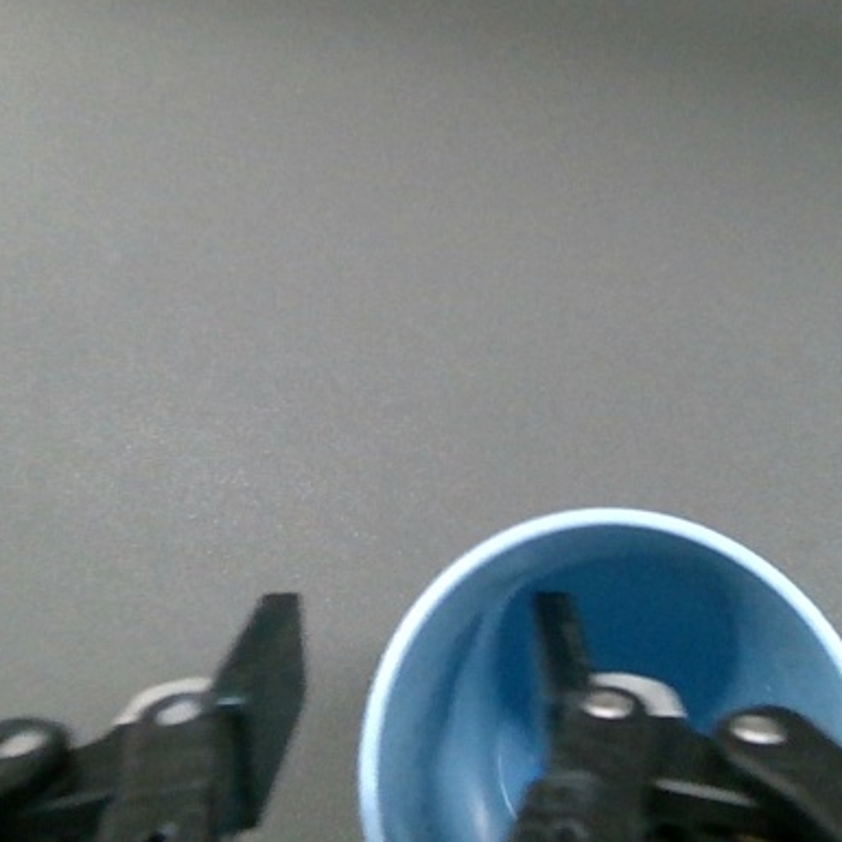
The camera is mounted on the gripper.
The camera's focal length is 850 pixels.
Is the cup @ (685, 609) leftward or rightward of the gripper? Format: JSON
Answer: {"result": "right"}
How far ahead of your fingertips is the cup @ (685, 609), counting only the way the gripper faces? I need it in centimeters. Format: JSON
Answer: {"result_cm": 1.9}
